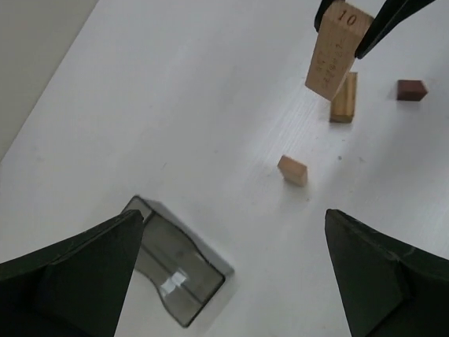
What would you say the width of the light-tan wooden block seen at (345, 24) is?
It measures about 2.4 centimetres.
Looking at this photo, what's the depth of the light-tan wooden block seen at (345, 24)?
I'd say 16.3 centimetres.
